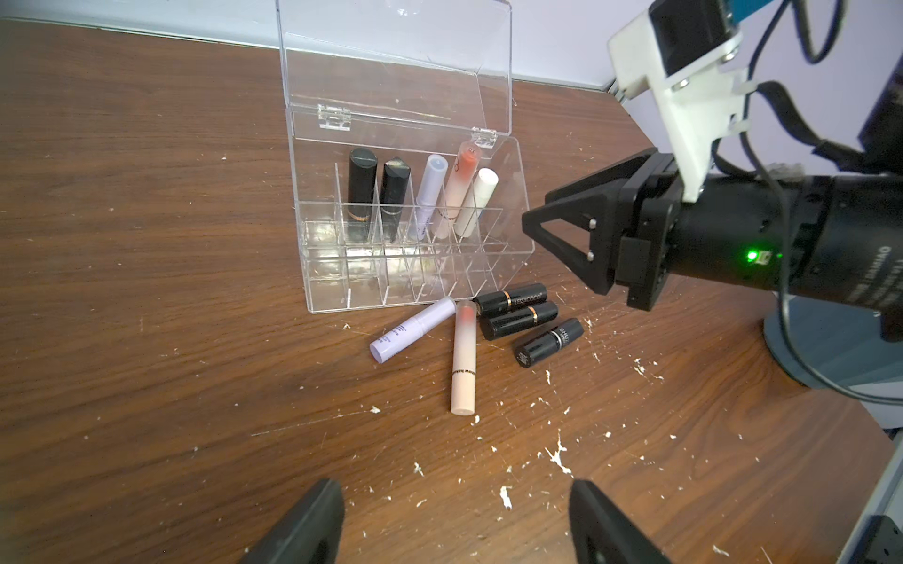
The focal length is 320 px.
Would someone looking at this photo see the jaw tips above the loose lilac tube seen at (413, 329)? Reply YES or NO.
NO.
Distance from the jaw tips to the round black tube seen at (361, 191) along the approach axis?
206 mm.
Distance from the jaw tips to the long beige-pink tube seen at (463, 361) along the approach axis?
149 mm.
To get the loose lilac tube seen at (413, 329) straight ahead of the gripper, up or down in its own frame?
Down.
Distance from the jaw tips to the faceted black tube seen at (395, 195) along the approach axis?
209 mm.
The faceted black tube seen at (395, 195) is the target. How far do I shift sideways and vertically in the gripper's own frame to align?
Left by 46 mm; up by 46 mm.
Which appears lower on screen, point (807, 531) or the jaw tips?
Point (807, 531).
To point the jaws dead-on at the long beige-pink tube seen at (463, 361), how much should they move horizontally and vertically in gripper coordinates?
Right by 10 mm; down by 66 mm.
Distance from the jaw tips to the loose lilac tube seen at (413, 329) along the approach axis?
158 mm.
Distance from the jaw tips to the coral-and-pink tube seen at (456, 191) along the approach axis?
249 mm.
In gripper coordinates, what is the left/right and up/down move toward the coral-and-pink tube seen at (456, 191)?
Right by 5 mm; up by 44 mm.
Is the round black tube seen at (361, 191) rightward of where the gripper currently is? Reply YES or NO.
NO.
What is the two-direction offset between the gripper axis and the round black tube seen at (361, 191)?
Left by 73 mm; up by 50 mm.
